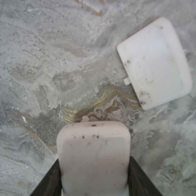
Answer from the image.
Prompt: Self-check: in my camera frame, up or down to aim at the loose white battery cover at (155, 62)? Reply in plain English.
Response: Nudge it up.

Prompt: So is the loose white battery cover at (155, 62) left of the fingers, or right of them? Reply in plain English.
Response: The loose white battery cover at (155, 62)? right.

